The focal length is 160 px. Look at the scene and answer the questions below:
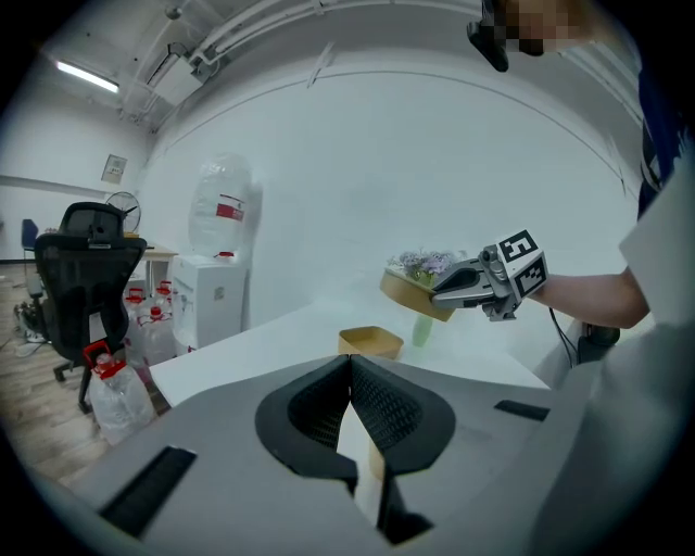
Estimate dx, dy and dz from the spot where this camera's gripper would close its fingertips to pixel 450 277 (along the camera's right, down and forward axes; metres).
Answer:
(0.183, -0.052, 0.167)

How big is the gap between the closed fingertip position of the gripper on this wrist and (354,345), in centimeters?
33.7

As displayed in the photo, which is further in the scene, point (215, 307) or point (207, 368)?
point (215, 307)

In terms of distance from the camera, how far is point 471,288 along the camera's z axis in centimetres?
23.2

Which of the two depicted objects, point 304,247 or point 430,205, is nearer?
point 430,205

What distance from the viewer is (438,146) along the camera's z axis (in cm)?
55.6

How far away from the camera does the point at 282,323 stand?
0.457 metres

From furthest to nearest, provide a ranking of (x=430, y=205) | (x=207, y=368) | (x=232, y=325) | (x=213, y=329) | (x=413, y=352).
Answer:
1. (x=232, y=325)
2. (x=213, y=329)
3. (x=430, y=205)
4. (x=413, y=352)
5. (x=207, y=368)

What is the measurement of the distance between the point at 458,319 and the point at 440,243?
1.017 ft

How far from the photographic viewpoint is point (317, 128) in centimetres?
69.6

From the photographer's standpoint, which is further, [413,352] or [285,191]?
[285,191]

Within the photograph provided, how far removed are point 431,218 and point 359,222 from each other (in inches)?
11.33

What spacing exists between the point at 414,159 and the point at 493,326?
2.550ft

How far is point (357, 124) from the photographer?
642 mm

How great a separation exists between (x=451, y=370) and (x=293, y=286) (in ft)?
2.256

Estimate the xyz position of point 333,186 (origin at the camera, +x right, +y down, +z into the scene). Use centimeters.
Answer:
(-6.1, -40.8, 68.1)

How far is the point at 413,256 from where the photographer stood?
1.536ft

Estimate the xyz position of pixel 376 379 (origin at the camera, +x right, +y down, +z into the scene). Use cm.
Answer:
(1.5, 5.5, 7.9)

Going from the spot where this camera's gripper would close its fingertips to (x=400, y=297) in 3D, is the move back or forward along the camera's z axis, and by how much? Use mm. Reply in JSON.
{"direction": "forward", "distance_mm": 166}

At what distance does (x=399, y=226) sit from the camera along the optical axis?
2.027 ft

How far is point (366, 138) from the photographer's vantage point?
0.635 m

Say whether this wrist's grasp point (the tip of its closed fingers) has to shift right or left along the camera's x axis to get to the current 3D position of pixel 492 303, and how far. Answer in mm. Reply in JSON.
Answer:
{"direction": "right", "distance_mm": 229}

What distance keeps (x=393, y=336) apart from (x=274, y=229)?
2.363ft

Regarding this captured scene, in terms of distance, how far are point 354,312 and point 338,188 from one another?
0.546m

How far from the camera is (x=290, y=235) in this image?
0.743m

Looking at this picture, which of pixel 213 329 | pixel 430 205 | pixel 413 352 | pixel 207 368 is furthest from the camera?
pixel 213 329

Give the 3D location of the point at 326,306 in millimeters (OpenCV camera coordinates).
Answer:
(-93, 131, 705)
